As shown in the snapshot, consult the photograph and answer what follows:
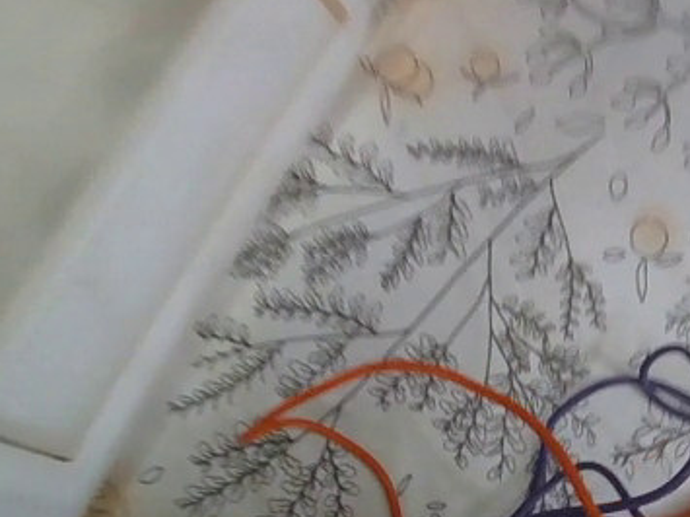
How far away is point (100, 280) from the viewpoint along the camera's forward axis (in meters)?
0.123

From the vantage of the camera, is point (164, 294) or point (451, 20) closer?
point (164, 294)

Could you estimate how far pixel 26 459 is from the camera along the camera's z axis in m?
0.118

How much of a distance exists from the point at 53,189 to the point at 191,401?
53 millimetres

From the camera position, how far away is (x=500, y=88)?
174mm

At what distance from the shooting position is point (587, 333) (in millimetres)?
161

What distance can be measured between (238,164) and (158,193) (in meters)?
0.014

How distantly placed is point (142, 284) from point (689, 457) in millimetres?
117

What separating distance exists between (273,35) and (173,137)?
25mm

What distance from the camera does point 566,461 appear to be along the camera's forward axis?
15.5 centimetres

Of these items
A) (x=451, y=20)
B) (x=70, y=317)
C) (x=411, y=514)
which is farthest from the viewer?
(x=451, y=20)

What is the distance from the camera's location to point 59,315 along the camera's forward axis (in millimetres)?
120

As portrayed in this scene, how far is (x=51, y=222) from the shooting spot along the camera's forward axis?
0.165 metres

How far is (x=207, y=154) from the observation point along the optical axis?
13.0 cm

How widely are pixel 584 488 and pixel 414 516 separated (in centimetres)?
3.6

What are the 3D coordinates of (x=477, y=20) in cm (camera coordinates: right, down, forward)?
(3.1, -5.6, 17.8)

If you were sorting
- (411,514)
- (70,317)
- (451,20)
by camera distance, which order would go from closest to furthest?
(70,317)
(411,514)
(451,20)

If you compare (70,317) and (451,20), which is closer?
(70,317)

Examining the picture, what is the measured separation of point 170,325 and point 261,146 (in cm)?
3.4

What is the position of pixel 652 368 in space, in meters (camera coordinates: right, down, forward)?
(0.068, 0.024, 0.159)

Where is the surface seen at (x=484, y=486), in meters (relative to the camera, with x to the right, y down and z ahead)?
(0.029, 0.048, 0.154)

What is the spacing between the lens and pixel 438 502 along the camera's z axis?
15.4 cm

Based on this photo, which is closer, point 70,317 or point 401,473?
point 70,317
